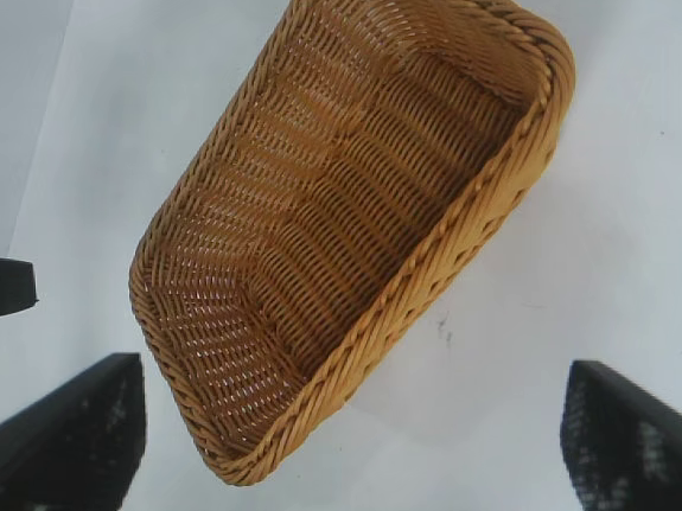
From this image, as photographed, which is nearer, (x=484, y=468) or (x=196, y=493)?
(x=484, y=468)

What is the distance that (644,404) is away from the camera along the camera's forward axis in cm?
9.9

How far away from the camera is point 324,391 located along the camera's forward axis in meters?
0.30

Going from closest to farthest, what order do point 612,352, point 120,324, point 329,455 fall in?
point 612,352, point 329,455, point 120,324

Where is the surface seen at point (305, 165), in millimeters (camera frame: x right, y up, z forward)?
(-25, 63, 421)

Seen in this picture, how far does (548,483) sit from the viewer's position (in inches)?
11.97

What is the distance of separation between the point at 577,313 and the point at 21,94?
2.156 ft

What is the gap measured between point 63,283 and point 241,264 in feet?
0.86

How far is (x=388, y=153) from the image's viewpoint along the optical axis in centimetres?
39.7

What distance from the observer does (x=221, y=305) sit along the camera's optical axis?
430mm

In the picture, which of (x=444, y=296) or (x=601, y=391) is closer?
(x=601, y=391)

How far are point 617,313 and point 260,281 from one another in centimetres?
24.2

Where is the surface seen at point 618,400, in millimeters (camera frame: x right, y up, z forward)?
(46, -24, 101)

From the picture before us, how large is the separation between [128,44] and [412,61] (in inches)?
14.51

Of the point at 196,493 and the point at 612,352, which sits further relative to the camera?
the point at 196,493

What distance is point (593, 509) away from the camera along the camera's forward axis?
0.11 metres

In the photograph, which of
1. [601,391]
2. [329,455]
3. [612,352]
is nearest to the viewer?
[601,391]

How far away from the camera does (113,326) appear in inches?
21.67

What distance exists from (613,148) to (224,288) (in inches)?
10.62

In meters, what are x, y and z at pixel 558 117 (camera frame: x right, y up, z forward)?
(0.094, 0.060, 0.262)

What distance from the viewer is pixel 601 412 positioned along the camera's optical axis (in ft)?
0.35

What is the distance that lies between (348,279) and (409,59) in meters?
0.15

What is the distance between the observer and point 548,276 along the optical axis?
32.4 centimetres
